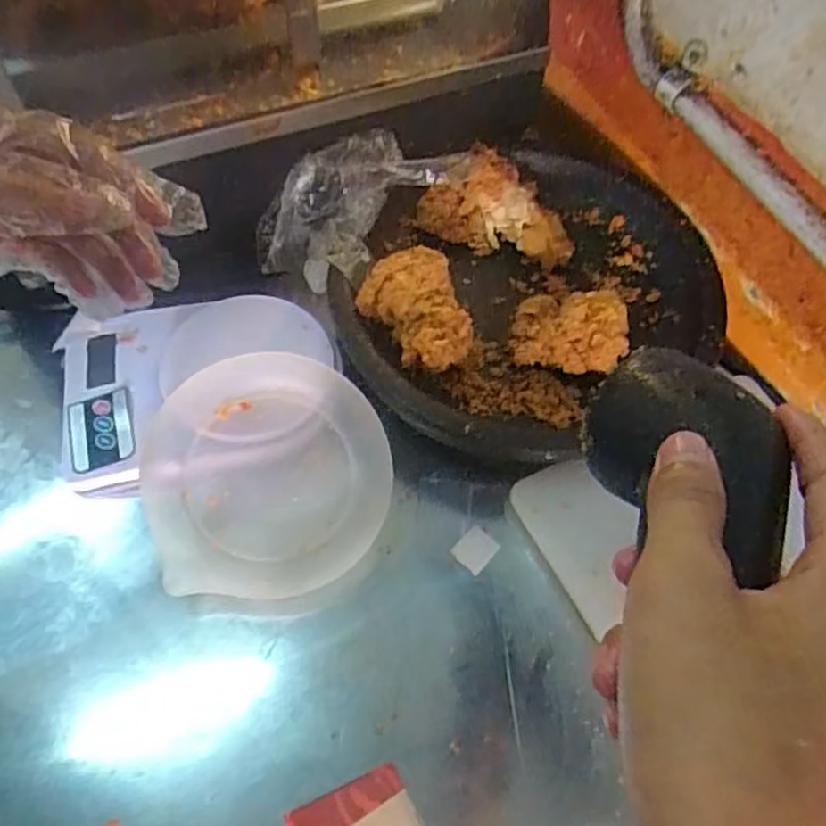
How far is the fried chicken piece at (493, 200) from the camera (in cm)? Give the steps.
Edge pixels: (429, 187), (571, 255)
Real span ≈ 12.9 cm
Span in the image = √((571 - 429)² + (255 - 187)²) = 157 px
Focal length ≈ 700 px
Depth = focal length · real span / span in the image = 700 · 12.9 / 157 = 57.5 cm
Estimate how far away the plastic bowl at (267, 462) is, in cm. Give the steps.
Edge pixels: (140, 476), (393, 476)
Real span ≈ 17.3 cm
Span in the image = 393 - 140 = 253 px
Depth = focal length · real span / span in the image = 700 · 17.3 / 253 = 47.9 cm
